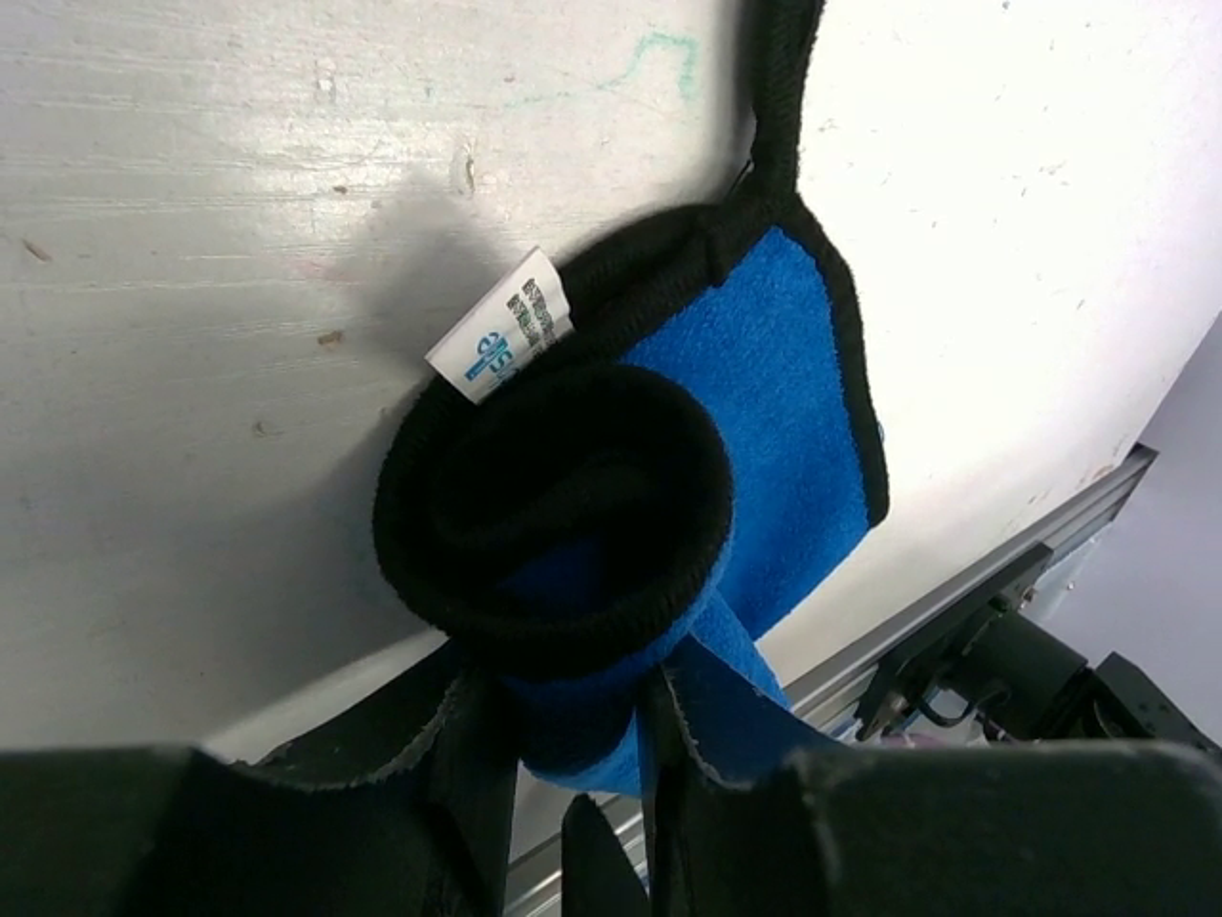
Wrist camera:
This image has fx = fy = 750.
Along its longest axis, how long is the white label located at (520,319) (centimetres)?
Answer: close to 2.3 cm
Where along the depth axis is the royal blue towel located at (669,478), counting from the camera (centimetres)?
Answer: Roughly 11.5 cm from the viewpoint.
